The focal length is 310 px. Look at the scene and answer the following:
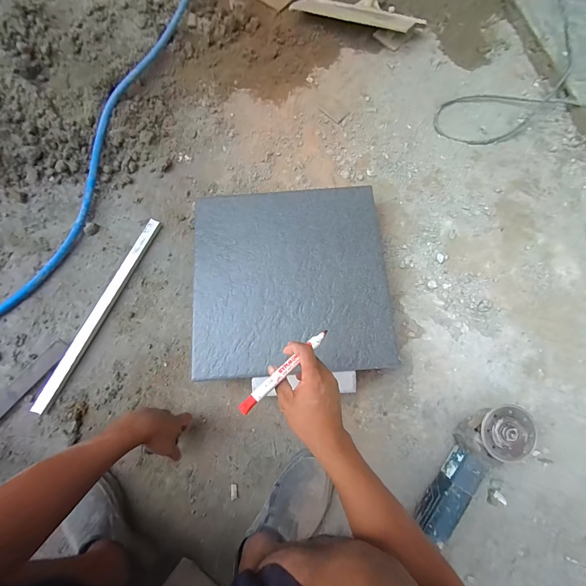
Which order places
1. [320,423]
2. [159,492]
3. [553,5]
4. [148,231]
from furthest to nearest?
[553,5] → [148,231] → [159,492] → [320,423]

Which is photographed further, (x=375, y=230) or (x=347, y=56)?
(x=347, y=56)

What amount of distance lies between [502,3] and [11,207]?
1.56 metres

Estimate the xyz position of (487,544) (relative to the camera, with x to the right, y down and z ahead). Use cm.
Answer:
(36.4, 46.9, 57.0)

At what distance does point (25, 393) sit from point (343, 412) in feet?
2.26

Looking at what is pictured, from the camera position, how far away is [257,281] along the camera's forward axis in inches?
24.87

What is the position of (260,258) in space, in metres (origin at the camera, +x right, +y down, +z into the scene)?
(-0.068, -0.073, 0.649)

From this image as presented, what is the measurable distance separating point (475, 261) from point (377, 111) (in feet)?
1.66

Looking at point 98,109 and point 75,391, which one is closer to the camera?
point 75,391

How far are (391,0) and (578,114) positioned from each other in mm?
680

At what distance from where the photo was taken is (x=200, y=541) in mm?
582

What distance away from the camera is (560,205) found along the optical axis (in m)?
0.72

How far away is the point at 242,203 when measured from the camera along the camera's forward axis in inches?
27.07

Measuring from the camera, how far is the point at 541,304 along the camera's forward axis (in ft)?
2.18

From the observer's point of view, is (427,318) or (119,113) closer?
(427,318)

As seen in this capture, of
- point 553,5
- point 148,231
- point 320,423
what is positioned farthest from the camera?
point 553,5

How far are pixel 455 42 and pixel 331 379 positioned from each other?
1.13m

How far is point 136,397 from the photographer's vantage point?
663 mm

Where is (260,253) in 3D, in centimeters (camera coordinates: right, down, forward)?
(-7.0, -8.5, 65.3)

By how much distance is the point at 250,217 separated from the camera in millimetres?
678

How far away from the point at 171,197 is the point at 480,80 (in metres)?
0.95

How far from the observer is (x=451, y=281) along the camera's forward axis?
2.248 ft

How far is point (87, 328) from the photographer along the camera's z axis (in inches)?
27.27
